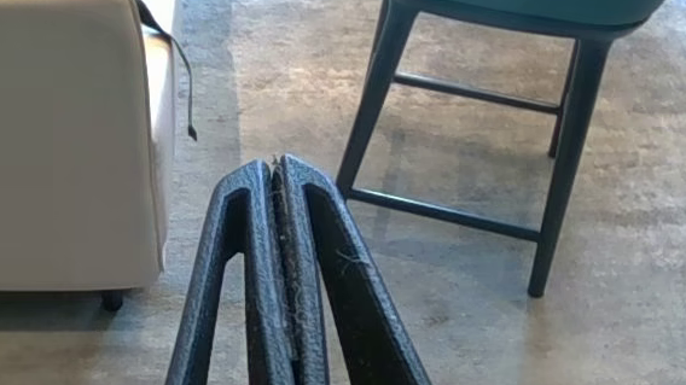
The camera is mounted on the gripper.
Operator: I'm trying to figure out if point (651, 184) or point (349, 164) is closer to the camera. Which?
Robot: point (349, 164)
Operator: I'm trying to figure out if point (412, 46) or point (612, 372) is closer to the camera. Which?
Robot: point (612, 372)
Operator: I'm trying to figure out if point (651, 65) or point (509, 200) is closer to the camera. Which?
Robot: point (509, 200)
Operator: Need depth of point (488, 239) from the camera.
Robot: 148 cm
Operator: Distance between point (651, 184) and point (509, 200) please
Robot: 29 cm
